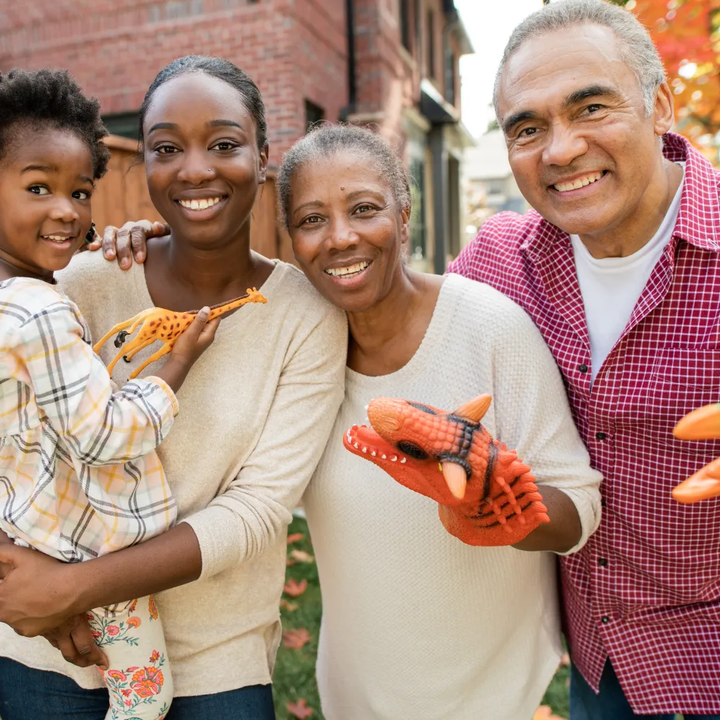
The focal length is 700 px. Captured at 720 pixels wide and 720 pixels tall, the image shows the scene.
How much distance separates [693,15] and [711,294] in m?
3.76

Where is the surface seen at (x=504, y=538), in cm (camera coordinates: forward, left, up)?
(152, -31, -38)

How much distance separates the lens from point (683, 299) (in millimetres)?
1818

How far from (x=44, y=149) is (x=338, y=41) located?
8422 mm

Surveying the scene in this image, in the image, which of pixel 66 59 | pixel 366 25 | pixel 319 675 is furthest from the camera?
pixel 366 25

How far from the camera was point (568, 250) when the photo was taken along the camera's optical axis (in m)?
2.07

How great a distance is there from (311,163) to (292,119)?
20.5 feet

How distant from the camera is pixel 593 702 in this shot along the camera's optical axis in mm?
2268

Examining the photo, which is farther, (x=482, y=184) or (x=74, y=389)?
(x=482, y=184)

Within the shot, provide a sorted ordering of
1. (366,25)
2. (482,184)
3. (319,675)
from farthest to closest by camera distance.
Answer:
(482,184) > (366,25) > (319,675)

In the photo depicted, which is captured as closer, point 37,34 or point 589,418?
point 589,418

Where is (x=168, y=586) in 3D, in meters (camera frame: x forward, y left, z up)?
(1.63, 0.44, -0.52)

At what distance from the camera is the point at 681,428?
1194mm

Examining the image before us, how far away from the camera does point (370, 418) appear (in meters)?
1.35

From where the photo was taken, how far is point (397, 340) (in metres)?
1.98

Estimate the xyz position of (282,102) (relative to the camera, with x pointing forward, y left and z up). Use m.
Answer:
(7.67, 0.86, 2.87)

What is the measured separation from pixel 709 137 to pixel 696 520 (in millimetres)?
4912

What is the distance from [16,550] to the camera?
5.32 feet

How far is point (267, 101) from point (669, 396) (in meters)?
6.87

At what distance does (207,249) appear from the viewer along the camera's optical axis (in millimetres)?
1894

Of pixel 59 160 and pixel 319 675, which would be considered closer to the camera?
pixel 59 160

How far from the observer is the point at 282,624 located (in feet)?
13.0

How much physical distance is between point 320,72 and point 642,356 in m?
7.68
